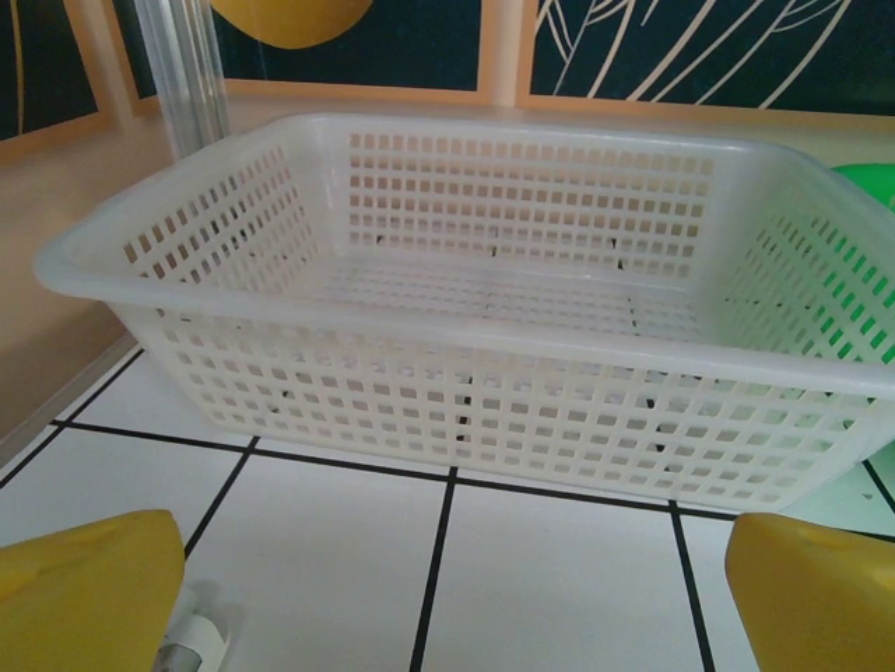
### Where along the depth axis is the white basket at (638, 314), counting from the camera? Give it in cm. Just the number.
36.2

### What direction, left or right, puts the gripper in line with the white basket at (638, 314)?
right

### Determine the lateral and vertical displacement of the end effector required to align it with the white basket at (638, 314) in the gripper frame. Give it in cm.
right: 12.4 / down: 7.4

